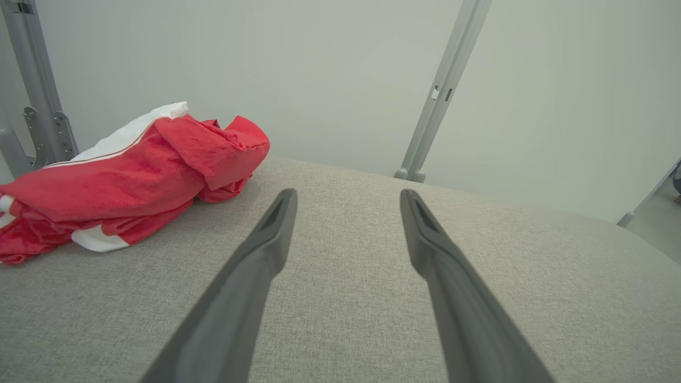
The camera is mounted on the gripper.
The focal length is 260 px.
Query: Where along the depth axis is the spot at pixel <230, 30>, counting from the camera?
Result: roughly 53.7 centimetres
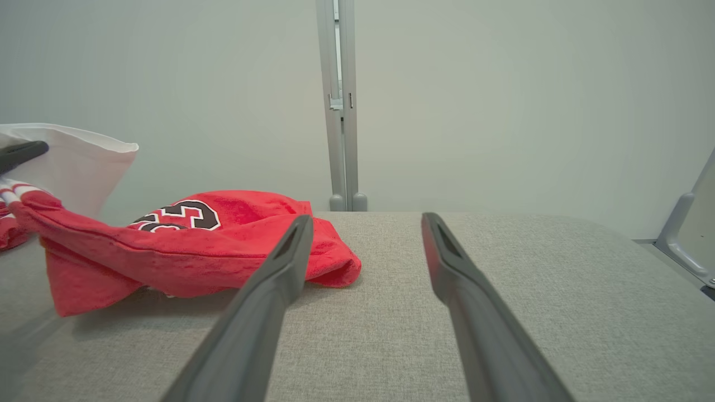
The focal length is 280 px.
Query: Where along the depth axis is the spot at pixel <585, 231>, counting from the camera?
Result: roughly 36.8 centimetres
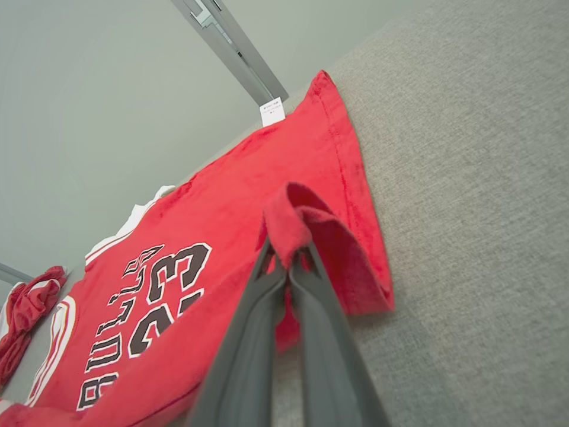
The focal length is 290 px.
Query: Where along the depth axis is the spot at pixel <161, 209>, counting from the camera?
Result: roughly 34.9 centimetres
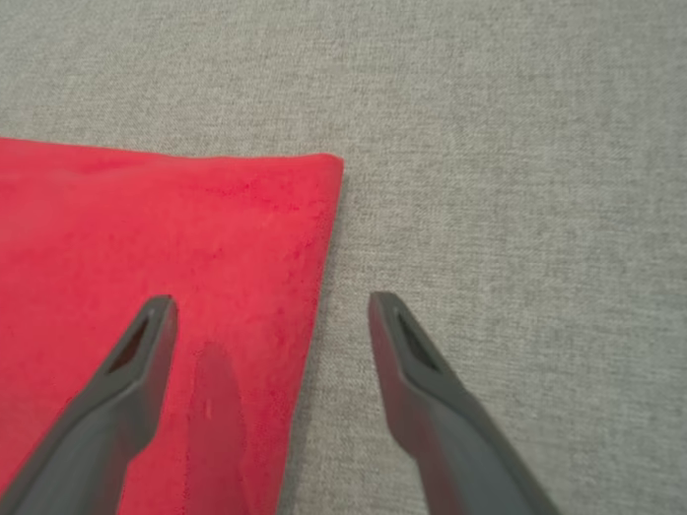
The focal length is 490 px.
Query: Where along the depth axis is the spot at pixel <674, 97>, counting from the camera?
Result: roughly 17.0 centimetres
